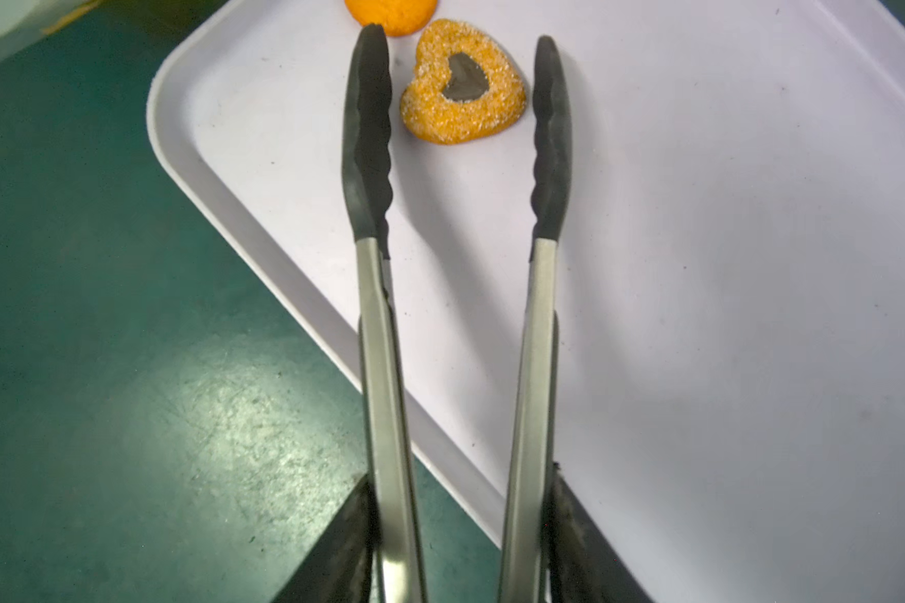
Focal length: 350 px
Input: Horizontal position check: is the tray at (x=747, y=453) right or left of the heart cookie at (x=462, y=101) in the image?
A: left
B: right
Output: B
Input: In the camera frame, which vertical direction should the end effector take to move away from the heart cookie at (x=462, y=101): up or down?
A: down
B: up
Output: A
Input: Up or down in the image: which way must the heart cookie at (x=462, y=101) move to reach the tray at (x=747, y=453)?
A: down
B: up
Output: A
